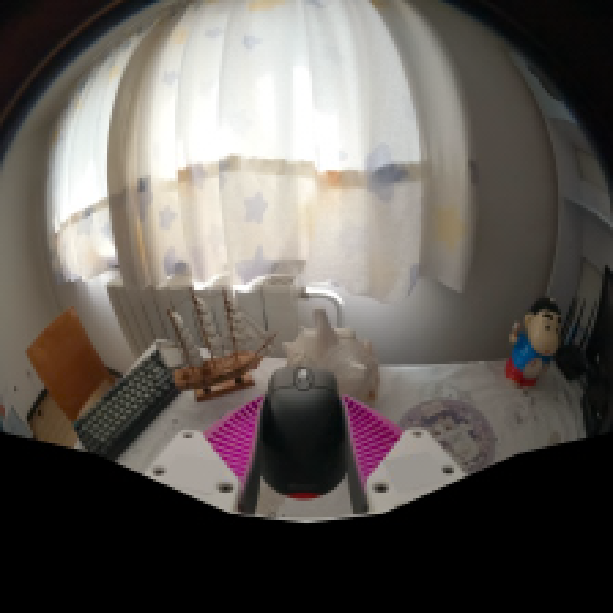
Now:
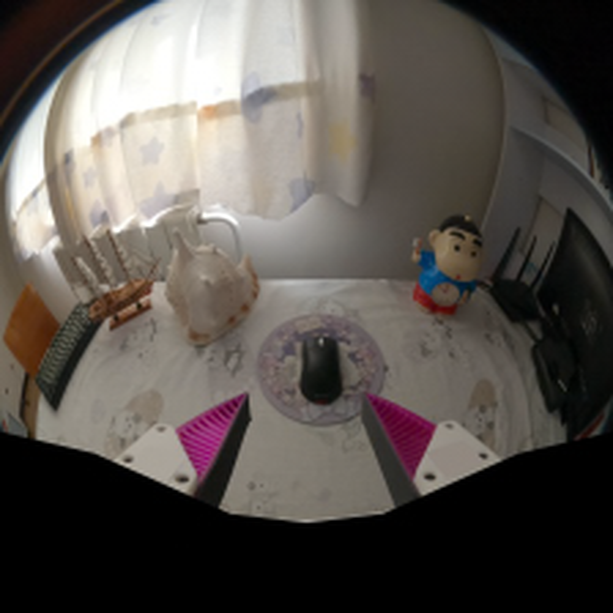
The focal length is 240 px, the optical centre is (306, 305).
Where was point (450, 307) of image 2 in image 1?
[533, 379]
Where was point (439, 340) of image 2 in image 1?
[527, 409]
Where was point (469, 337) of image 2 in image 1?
[545, 402]
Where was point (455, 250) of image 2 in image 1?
[546, 329]
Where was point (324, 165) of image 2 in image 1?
[430, 250]
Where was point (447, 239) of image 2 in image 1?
[540, 320]
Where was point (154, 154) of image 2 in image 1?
[257, 212]
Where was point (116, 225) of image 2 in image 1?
[200, 282]
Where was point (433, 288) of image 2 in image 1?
[525, 365]
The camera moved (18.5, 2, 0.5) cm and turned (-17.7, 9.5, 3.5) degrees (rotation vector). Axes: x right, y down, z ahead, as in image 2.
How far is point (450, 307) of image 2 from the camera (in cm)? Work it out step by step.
Same point in image 1: (533, 379)
Lens distortion: too large to triangulate
Estimated depth ≈ 48.0 cm
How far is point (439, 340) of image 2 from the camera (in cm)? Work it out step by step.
Same point in image 1: (527, 409)
Lens distortion: too large to triangulate
Estimated depth ≈ 45.2 cm
